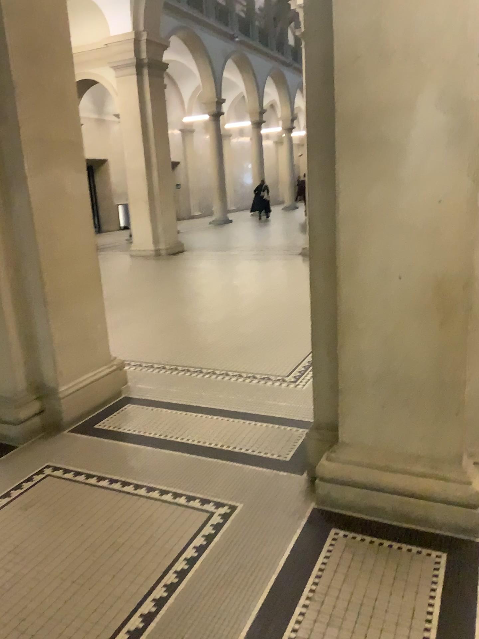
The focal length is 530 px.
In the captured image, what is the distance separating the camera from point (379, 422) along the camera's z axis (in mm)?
2395

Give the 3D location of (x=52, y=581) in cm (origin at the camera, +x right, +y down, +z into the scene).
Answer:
(-75, 108, 213)

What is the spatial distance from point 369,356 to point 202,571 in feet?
3.73

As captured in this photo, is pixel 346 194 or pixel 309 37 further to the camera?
pixel 309 37

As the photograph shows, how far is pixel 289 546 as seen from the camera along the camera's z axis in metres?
2.25

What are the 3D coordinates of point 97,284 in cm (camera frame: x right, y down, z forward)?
(-102, -20, 383)

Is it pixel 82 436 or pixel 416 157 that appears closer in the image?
pixel 416 157

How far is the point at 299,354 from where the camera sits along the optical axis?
15.5 ft

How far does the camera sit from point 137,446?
323 cm

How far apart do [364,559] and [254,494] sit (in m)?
0.67

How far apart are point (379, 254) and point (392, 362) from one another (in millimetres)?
470

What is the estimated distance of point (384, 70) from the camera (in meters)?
2.04

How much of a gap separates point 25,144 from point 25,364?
138 centimetres

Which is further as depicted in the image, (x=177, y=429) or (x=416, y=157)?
(x=177, y=429)

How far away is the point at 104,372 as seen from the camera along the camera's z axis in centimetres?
392

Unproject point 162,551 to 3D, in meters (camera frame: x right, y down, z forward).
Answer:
(-0.33, 1.02, 2.27)

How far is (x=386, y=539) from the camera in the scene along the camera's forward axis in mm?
2273

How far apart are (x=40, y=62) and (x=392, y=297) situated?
2538 millimetres

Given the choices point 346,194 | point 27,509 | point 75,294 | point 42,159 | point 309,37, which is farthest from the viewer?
point 75,294

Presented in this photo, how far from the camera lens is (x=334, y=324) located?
2.47 m

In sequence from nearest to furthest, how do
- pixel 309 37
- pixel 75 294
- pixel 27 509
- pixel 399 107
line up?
pixel 399 107 → pixel 309 37 → pixel 27 509 → pixel 75 294

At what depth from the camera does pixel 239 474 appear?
2859 millimetres

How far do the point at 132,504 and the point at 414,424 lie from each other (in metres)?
1.41
